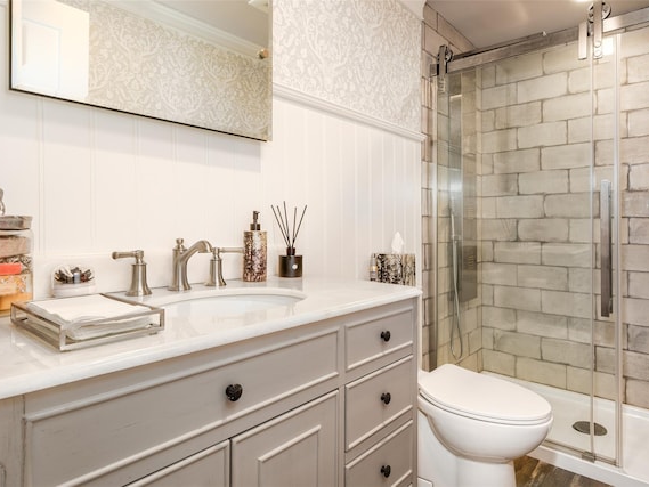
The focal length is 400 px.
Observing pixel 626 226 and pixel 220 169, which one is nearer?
pixel 220 169

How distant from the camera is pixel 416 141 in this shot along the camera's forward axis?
2.27 metres

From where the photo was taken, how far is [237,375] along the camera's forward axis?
774 millimetres

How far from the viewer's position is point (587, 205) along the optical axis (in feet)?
6.63

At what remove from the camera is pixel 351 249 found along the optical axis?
184cm

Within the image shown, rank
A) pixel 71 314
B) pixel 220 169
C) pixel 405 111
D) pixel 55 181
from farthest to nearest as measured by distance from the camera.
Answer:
1. pixel 405 111
2. pixel 220 169
3. pixel 55 181
4. pixel 71 314

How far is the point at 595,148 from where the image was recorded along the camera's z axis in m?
2.01

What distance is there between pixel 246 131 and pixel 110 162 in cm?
46

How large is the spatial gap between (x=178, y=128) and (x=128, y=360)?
853mm

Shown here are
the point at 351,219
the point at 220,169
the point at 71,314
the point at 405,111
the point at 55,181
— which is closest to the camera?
the point at 71,314

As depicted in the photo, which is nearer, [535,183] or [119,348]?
[119,348]

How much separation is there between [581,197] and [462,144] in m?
0.72

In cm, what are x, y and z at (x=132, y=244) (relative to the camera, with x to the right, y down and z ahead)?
(-54, 0, 115)

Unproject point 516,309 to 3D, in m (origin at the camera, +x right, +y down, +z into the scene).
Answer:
(1.15, 0.40, 2.36)

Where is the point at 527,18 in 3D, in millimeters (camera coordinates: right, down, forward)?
(1280, -1415, 2478)

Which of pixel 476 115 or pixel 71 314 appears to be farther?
pixel 476 115

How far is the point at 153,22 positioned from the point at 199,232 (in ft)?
2.05

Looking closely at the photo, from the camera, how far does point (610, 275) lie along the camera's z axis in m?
1.93

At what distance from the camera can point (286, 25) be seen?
5.05 ft

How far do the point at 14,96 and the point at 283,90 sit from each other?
837 mm

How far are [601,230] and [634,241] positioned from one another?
0.58m

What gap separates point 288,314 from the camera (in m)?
0.86

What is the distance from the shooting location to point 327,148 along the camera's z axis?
68.3 inches
